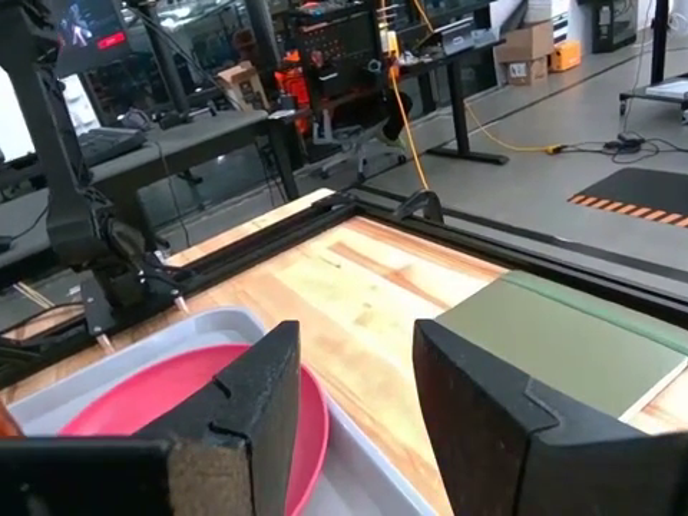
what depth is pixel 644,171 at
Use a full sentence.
Judging by eye, pixel 644,171 is 2.64 m from the camera.

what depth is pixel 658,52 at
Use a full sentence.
The z-distance from the camera to pixel 658,52 is 3.40 m.

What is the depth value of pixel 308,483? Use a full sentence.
Pixel 308,483 is at a depth of 0.32 m.

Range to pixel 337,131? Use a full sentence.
From the viewpoint of this photo, pixel 337,131 is 3.47 m away.

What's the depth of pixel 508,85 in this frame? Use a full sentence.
The camera's distance to pixel 508,85 comes out to 5.09 m.

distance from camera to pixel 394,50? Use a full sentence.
Looking through the camera, pixel 394,50 is about 2.54 m away.

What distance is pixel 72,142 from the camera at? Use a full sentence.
In this image, the depth of pixel 72,142 is roughly 0.54 m.

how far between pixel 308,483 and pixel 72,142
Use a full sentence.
The distance of pixel 308,483 from pixel 72,142 is about 0.48 m.

